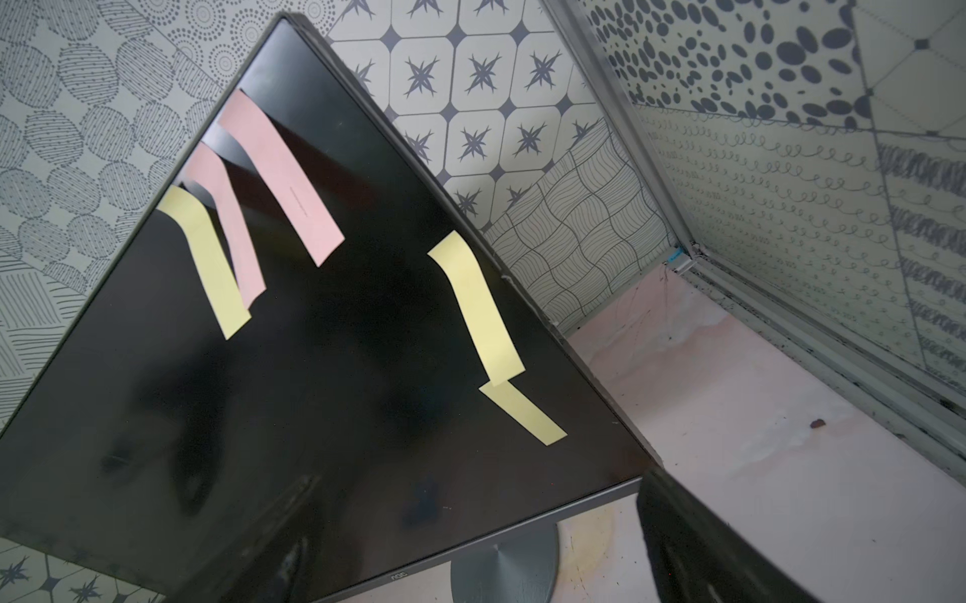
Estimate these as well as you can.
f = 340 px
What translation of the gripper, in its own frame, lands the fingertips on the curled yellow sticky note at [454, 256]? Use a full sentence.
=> In gripper coordinates, the offset from the fingertips to the curled yellow sticky note at [454, 256] is 1.4 centimeters left, 2.6 centimeters up and 10.2 centimeters forward.
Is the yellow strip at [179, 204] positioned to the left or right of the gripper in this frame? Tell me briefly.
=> The yellow strip at [179, 204] lies to the gripper's left.
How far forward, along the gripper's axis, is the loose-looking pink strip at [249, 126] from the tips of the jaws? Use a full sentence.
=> The approach depth from the fingertips to the loose-looking pink strip at [249, 126] is about 9.9 centimeters.
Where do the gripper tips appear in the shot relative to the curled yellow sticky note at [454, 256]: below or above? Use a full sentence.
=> The gripper tips appear below the curled yellow sticky note at [454, 256] in the shot.
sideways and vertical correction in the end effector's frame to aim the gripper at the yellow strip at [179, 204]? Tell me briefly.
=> Move 14.9 centimeters left and 5.1 centimeters up.
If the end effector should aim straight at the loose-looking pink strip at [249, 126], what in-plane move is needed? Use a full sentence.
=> In its own frame, the gripper should go toward the loose-looking pink strip at [249, 126] by 10.1 centimeters left and 8.3 centimeters up.
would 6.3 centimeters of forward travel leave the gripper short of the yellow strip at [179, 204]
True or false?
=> true
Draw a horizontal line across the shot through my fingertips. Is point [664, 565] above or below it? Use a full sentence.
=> Point [664, 565] appears below the fingertips in the shot.
